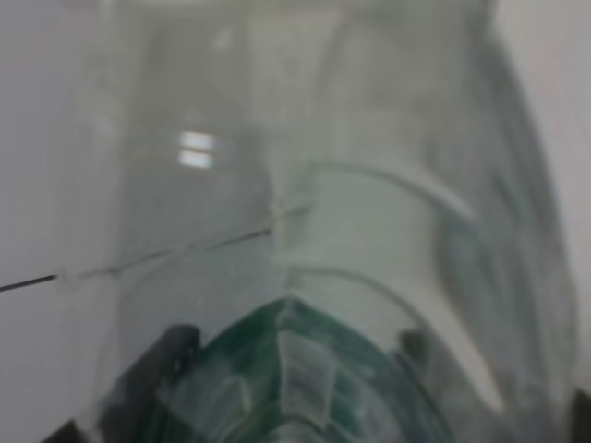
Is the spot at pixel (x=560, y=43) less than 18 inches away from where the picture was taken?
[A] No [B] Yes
B
